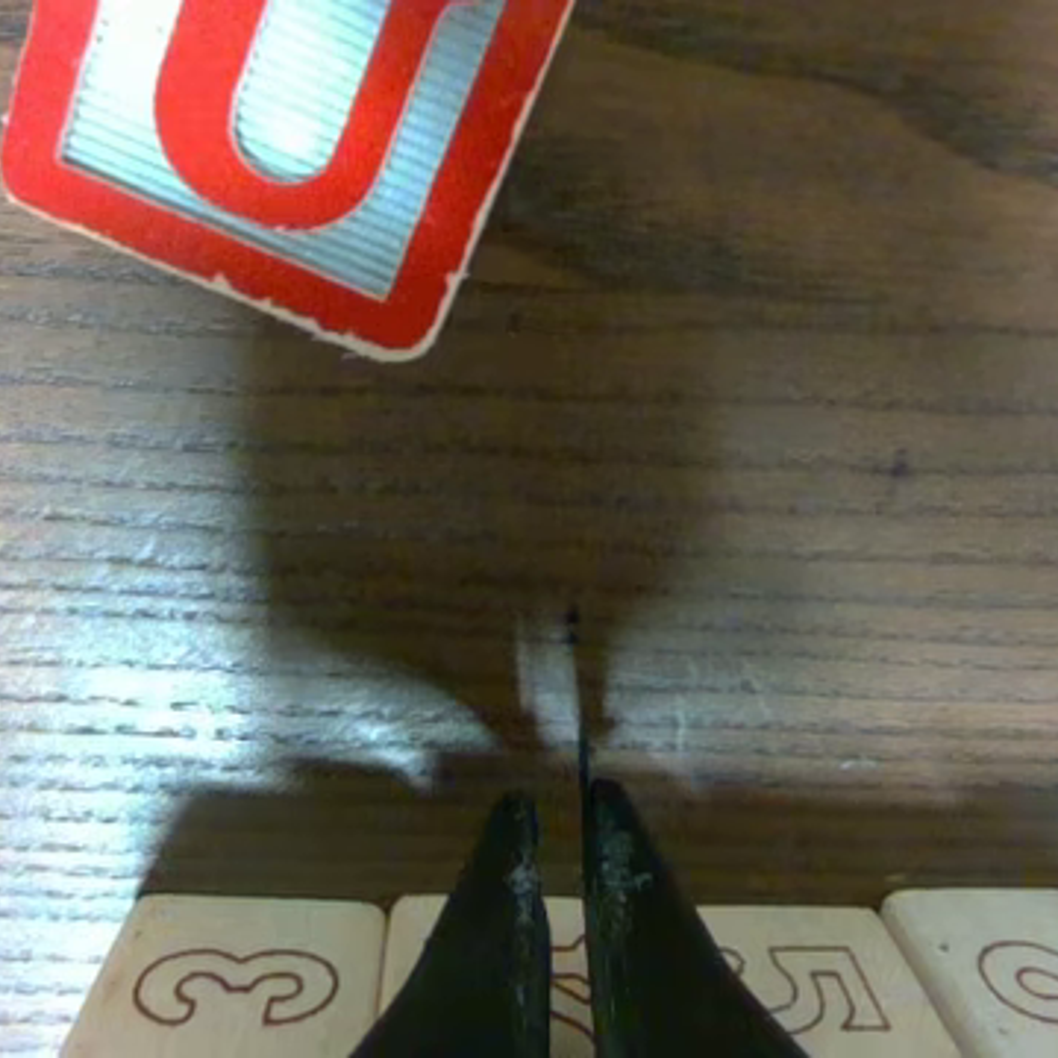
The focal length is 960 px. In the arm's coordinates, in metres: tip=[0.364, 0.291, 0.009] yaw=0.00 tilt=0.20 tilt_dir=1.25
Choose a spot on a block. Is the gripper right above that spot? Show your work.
Block: at (233, 974)
Spot straight below the gripper: (530, 793)
Error right in the picture ≈ -0.032 m
Error up in the picture ≈ -0.015 m
Picture right, in the arm's axes = (cos(yaw), sin(yaw)) = (cos(0.00), sin(0.00)) = (1.000, 0.000)
Picture up, in the arm's axes = (-sin(yaw), cos(yaw)) = (0.000, 1.000)
Move = error right * picture right + error up * picture up = -0.032 * (1.000, 0.000) + (-0.015) * (0.000, 1.000) = (-0.032, -0.015) m
Goal = tip + move = (0.364, 0.291) + (-0.032, -0.015) = (0.332, 0.276) m
Length of the move = sqrt((-0.032)^2 + (-0.015)^2) = 0.035 m
Lined up (within 0.02 m)? 0.035 >= 0.02, so no
